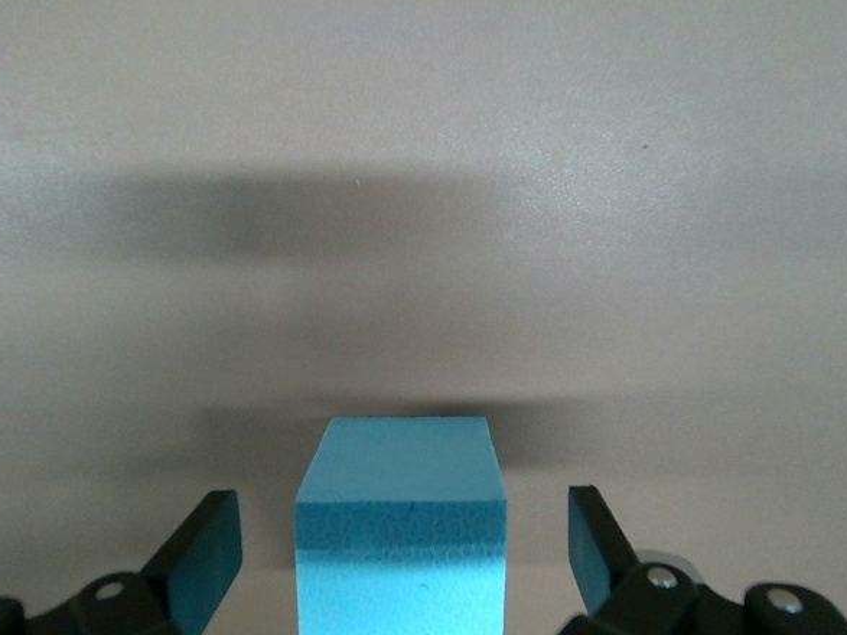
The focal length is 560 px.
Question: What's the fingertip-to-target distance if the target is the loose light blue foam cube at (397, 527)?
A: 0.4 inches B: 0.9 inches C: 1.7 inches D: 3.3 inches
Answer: A

